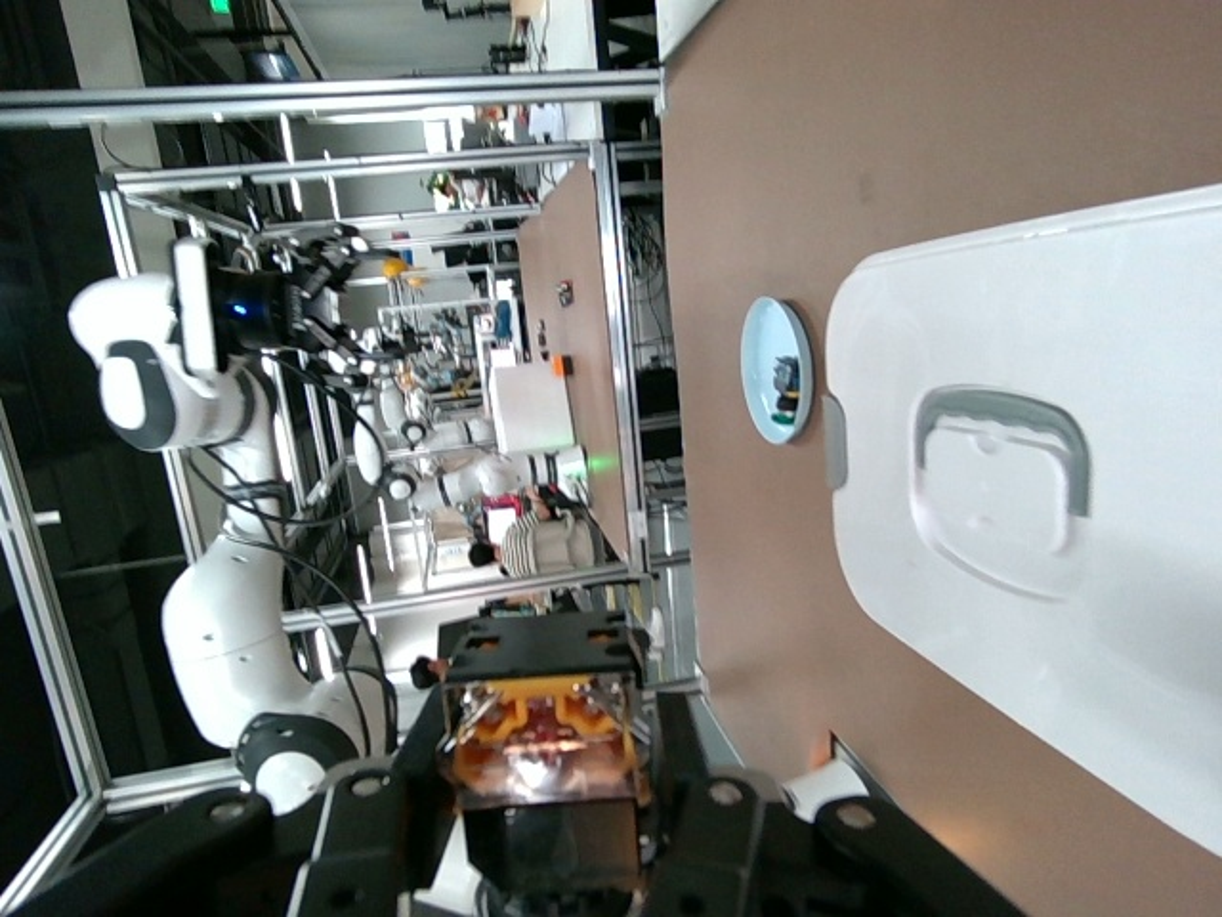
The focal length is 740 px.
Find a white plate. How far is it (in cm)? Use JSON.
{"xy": [774, 333], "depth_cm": 93.3}
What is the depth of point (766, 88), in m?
0.877
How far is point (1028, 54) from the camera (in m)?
0.490
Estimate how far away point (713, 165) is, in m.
1.086
